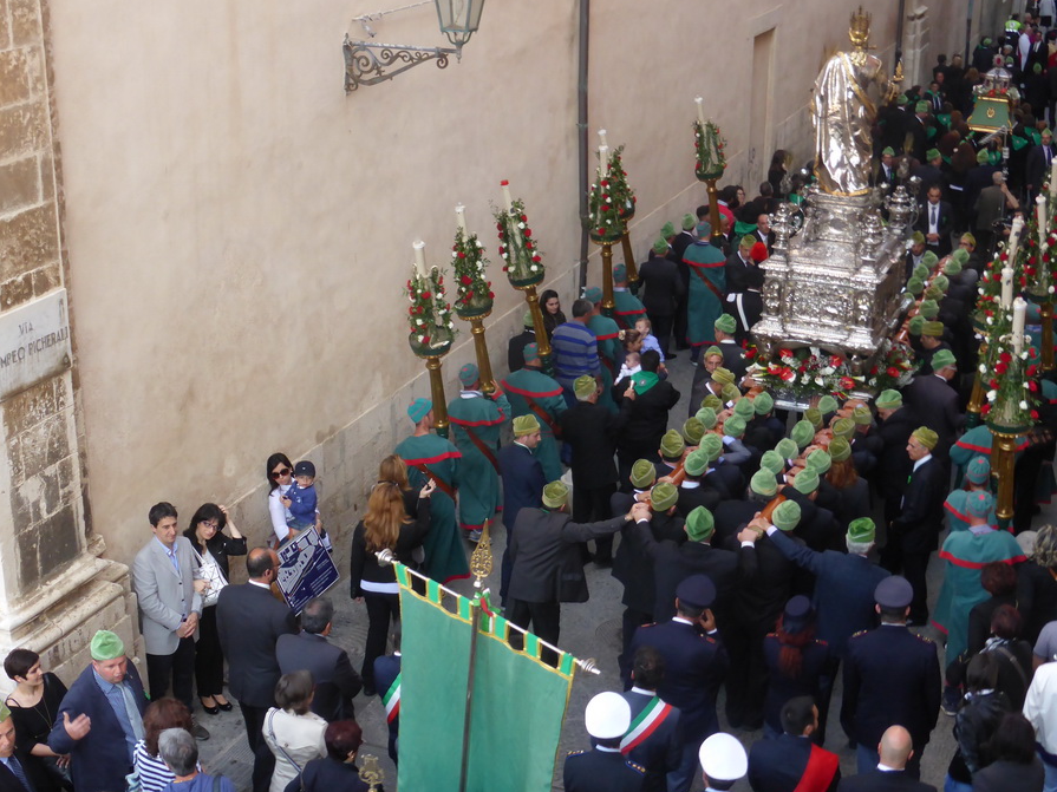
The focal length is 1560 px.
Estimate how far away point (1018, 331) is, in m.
10.20
